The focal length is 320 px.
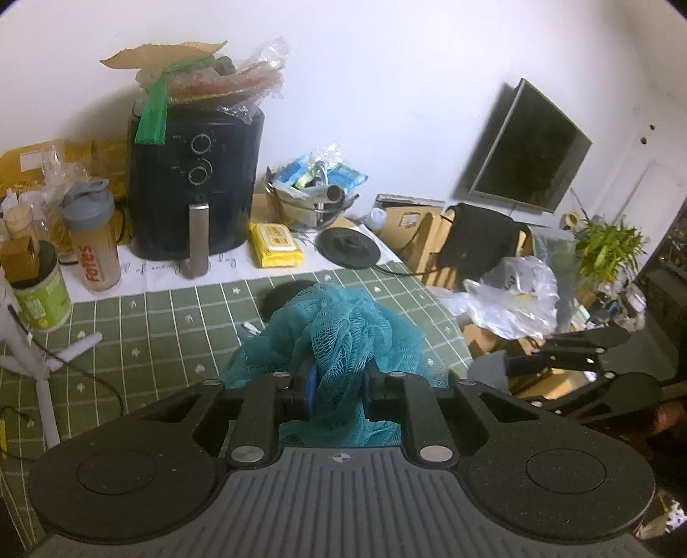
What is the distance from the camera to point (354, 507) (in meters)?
0.044

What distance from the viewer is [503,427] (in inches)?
2.57

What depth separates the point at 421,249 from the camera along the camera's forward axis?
0.764 meters

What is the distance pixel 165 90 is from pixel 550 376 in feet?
3.532

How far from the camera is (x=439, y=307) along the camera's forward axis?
692mm

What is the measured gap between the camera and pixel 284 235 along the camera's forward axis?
66.0 centimetres

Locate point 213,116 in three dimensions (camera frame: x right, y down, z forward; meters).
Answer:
(-0.193, -0.257, 0.406)

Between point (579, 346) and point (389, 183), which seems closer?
point (579, 346)

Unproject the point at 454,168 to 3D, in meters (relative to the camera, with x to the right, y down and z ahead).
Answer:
(0.477, -0.496, 1.217)

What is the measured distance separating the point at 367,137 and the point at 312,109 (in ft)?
0.738

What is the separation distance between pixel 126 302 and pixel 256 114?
1.286 ft

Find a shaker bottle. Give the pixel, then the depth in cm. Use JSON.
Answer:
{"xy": [92, 236], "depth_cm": 36.4}

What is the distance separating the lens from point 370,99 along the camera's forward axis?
0.863 metres

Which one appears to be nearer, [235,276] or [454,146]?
[235,276]

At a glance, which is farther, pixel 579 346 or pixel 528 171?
pixel 528 171

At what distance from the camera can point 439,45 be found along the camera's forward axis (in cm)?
78.2

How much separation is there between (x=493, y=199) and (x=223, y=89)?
4.682 ft

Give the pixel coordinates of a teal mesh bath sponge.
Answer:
(339, 335)

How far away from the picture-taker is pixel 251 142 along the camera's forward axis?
489 mm
